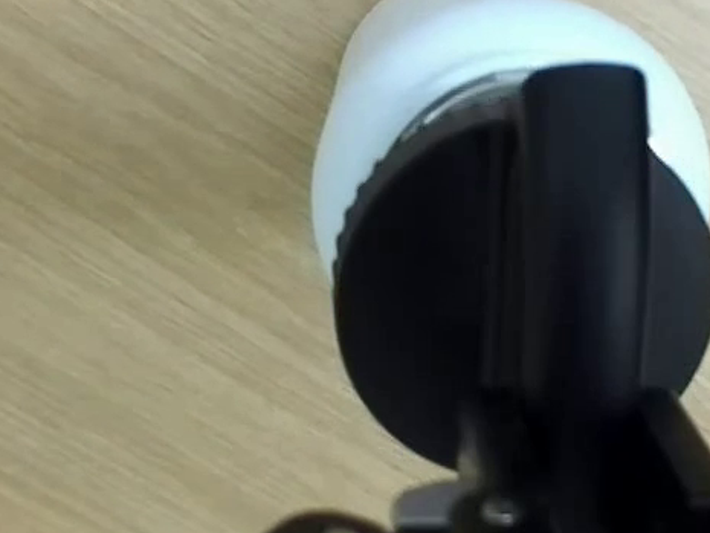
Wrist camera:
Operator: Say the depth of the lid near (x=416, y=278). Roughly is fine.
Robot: approximately 22 cm
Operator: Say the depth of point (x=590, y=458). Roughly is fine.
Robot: approximately 16 cm
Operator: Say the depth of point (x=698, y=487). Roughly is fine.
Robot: approximately 13 cm
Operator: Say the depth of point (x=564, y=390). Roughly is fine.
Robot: approximately 16 cm
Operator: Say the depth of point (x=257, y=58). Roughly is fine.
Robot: approximately 44 cm
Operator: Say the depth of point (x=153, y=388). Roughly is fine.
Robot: approximately 48 cm
